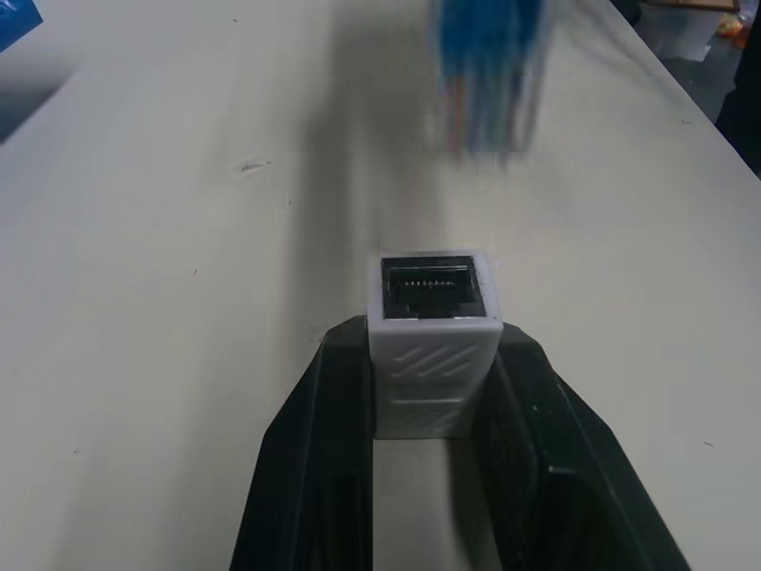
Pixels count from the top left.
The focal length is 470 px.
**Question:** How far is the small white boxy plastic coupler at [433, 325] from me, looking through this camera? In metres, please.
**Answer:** ~0.072 m.

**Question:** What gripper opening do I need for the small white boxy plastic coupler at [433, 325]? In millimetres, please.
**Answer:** ~20 mm.

